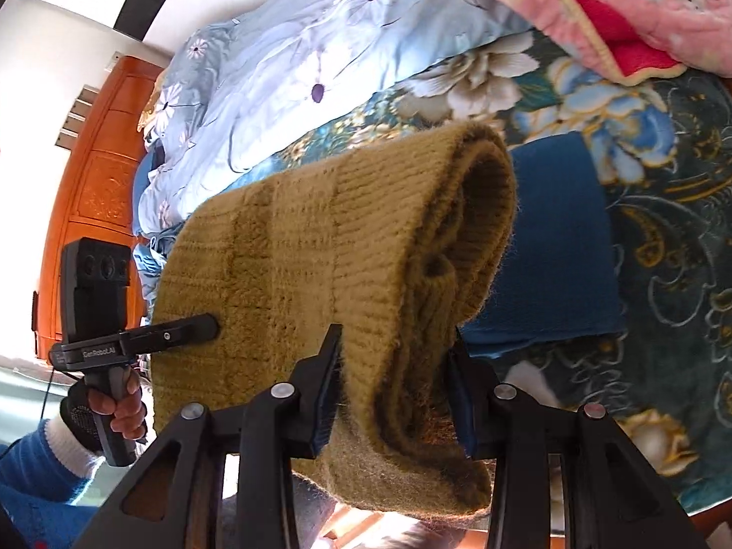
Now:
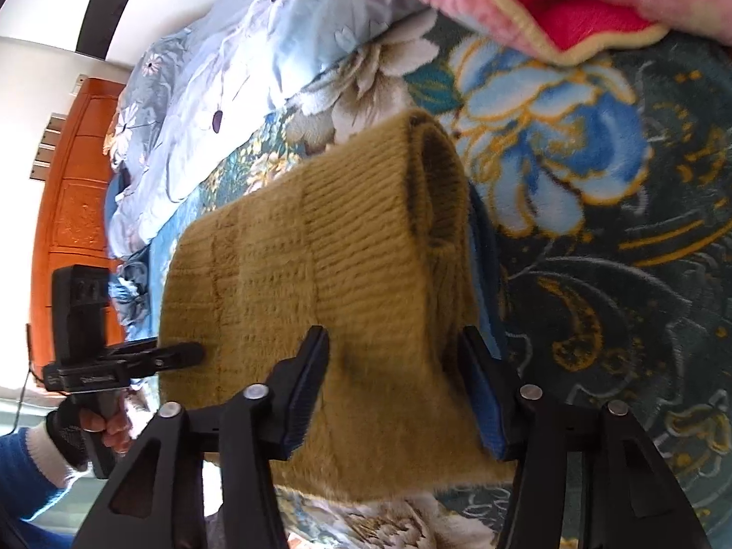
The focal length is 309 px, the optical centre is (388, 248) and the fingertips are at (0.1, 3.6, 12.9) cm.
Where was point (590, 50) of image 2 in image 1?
[641, 77]
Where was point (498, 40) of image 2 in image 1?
[584, 63]
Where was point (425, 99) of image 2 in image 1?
[532, 96]
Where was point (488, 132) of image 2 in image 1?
[580, 121]
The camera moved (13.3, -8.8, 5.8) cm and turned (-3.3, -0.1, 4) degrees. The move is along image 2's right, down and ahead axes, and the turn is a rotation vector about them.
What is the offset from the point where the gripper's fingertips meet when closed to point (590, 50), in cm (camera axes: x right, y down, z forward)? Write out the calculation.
In image 1: (641, 77)
Lens distortion: too large to triangulate
Depth by eye ≈ 15.0 cm
Right of the camera ≈ 14.5 cm
Down from the camera ≈ -14.2 cm
Offset = (right, down, depth) - fingertips = (14.5, -14.2, 15.0) - (0.1, 3.6, 12.9) = (14.4, -17.8, 2.1) cm
Between the fingers? no
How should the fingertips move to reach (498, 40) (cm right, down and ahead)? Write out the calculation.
In image 1: (584, 63)
Lens distortion: too large to triangulate
Depth by eye ≈ 18.8 cm
Right of the camera ≈ 8.5 cm
Down from the camera ≈ -16.2 cm
Offset = (right, down, depth) - fingertips = (8.5, -16.2, 18.8) - (0.1, 3.6, 12.9) = (8.4, -19.8, 5.9) cm
Between the fingers? no
